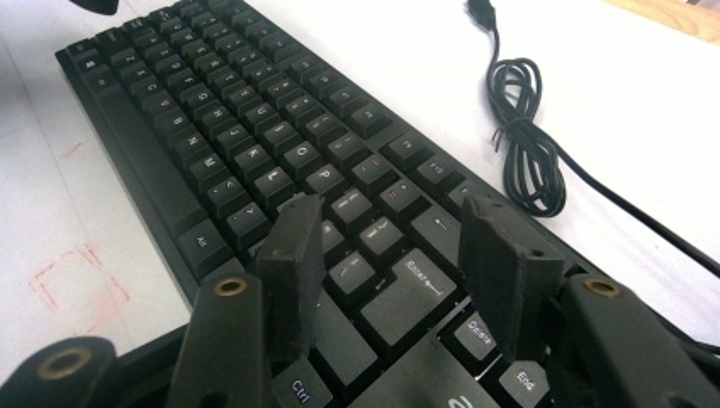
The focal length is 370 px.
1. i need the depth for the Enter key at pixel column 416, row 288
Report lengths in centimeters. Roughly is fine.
13
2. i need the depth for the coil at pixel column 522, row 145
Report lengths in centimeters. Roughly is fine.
19
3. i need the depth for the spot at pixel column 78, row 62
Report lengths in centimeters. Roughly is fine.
23
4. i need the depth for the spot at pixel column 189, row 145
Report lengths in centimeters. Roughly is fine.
18
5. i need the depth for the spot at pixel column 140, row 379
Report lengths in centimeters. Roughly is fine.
6
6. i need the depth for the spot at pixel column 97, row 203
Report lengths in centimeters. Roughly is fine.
19
